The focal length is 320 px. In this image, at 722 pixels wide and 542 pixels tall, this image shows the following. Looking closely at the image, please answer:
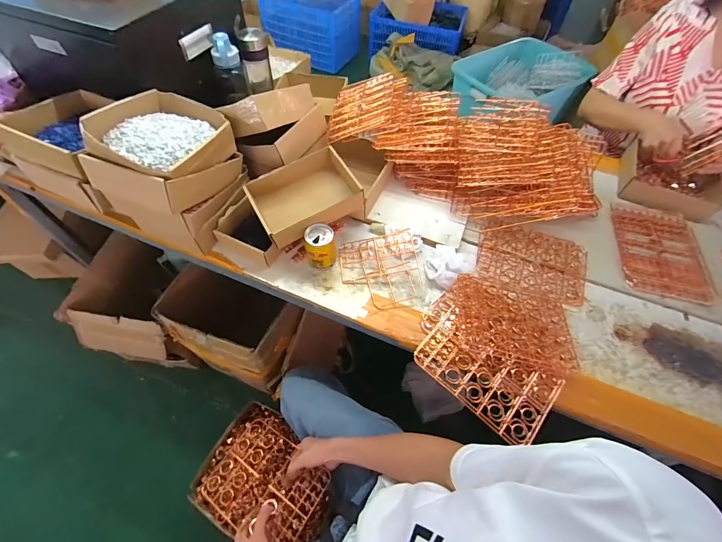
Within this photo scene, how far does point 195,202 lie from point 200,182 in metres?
0.04

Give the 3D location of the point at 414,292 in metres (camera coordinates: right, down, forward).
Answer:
(0.111, 0.045, 0.672)

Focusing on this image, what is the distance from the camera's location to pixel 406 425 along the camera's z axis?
1147 millimetres

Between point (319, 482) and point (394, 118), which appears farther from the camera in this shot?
point (394, 118)

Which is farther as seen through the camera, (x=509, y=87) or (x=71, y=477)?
(x=509, y=87)

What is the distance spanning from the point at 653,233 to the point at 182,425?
1.52 meters

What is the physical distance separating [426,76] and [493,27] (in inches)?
25.10

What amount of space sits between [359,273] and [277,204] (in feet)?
0.78

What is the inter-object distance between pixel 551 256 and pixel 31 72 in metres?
1.30

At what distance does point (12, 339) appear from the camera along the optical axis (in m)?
1.29

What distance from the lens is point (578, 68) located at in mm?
1474

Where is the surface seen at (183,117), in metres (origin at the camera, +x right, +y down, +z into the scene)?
(-0.379, -0.327, 0.687)

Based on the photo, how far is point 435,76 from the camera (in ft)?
6.05

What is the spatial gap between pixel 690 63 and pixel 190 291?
1468 mm

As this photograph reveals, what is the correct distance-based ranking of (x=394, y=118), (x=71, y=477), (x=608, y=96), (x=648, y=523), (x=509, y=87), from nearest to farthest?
1. (x=648, y=523)
2. (x=394, y=118)
3. (x=608, y=96)
4. (x=71, y=477)
5. (x=509, y=87)

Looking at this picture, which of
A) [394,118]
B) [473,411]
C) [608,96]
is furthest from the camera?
[608,96]

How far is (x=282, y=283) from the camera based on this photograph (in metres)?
0.69

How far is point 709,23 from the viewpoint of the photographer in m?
0.79

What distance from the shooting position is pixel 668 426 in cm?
54.5

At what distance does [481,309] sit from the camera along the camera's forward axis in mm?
631

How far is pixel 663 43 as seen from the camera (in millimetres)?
833

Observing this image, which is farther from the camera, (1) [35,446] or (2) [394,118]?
(1) [35,446]

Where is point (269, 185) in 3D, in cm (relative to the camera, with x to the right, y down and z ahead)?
(-19.9, -18.4, 69.8)
